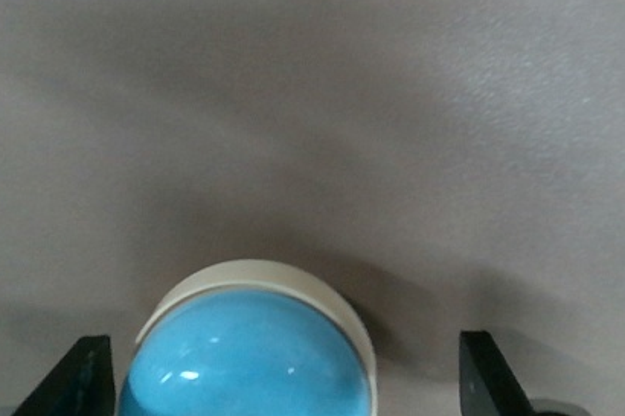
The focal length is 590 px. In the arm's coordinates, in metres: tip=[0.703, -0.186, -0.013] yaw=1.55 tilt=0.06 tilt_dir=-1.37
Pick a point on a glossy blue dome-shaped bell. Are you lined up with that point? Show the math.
Glossy blue dome-shaped bell: at (249, 393)
Where the gripper would land: (286, 343)
Offset right in the image: about -0.001 m
Offset up in the image: about 0.013 m, ignoring height (the point only appears below the landing spot because of the viewpoint)
Image right, in the arm's axes = (cos(yaw), sin(yaw)) = (cos(1.55), sin(1.55)) = (0.021, 1.000)
Image up, in the arm's axes = (-sin(yaw), cos(yaw)) = (-1.000, 0.021)
Move = offset right * image right + offset up * image up = -0.001 * (0.021, 1.000) + 0.013 * (-1.000, 0.021) = (-0.013, -0.001) m
New position = tip + move = (0.703, -0.186) + (-0.013, -0.001) = (0.690, -0.187) m
Length of the move = sqrt((-0.013)^2 + (-0.001)^2) = 0.013 m
Lined up (within 0.02 m)? 0.013 < 0.02, so yes
